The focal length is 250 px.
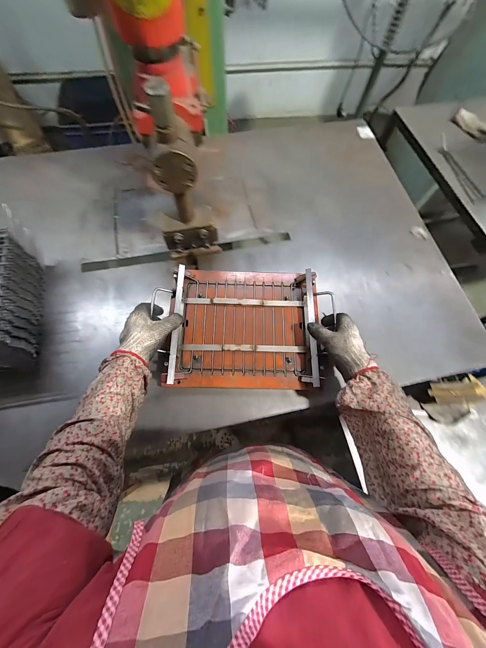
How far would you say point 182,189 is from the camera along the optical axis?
0.407 metres

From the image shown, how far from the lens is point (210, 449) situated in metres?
1.214

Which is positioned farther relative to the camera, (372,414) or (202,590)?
(372,414)

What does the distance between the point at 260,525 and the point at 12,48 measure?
2651mm

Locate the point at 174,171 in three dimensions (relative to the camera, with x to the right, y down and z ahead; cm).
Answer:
(-10.3, -22.8, 38.2)

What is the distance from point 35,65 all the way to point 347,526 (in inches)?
106.18

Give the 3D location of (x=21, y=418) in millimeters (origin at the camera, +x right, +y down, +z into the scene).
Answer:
(-409, 175, 471)

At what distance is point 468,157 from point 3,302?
1387 mm

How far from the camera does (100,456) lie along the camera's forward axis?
0.332 metres

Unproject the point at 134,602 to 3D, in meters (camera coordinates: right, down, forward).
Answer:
(-0.071, 0.183, 0.168)

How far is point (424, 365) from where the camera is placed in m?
0.513

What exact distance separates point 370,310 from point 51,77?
2.481 metres

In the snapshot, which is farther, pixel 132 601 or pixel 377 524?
pixel 377 524

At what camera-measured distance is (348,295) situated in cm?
58.0

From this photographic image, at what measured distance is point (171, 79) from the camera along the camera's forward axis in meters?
0.377

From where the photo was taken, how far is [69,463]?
30.7cm

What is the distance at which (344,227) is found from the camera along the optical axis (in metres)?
0.613

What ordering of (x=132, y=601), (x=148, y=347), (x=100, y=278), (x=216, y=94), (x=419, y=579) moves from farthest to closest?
(x=216, y=94)
(x=100, y=278)
(x=148, y=347)
(x=419, y=579)
(x=132, y=601)

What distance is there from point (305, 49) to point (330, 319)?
1.297 meters

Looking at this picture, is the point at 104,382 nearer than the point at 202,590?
No

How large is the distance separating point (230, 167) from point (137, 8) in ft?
1.396

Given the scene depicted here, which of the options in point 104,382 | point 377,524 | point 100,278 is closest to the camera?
point 377,524

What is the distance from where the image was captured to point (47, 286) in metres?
0.567
